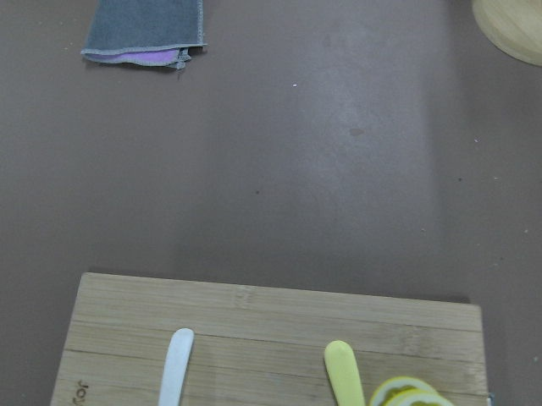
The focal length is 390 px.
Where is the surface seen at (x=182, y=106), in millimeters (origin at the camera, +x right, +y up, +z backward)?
(-92, 98, -404)

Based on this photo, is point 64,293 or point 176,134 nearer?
point 64,293

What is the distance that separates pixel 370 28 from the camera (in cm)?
41.6

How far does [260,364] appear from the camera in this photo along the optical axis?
30.1cm

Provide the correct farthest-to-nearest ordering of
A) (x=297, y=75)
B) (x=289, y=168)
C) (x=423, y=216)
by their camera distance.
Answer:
1. (x=297, y=75)
2. (x=289, y=168)
3. (x=423, y=216)

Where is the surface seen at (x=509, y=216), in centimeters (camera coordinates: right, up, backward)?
(20.5, -1.3, -33.8)

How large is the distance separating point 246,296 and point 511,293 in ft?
0.71

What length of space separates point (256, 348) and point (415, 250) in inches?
6.15

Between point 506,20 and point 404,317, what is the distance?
1.035ft

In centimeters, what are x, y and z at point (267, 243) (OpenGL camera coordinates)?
(-0.4, -3.7, -34.9)

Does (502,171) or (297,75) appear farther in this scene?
(297,75)

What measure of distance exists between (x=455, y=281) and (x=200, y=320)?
212mm

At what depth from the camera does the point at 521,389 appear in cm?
29.4

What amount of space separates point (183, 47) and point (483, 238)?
1.145 ft

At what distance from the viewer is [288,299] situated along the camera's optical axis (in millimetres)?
316

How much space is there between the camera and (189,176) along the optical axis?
378 mm

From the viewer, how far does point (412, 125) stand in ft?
1.23

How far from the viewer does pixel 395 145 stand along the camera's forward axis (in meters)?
0.37

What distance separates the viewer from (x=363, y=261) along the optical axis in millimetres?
336

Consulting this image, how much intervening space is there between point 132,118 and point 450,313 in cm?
34.6

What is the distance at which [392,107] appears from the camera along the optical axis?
38.3 centimetres

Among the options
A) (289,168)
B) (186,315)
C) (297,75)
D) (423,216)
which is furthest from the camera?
(297,75)

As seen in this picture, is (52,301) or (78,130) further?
(78,130)
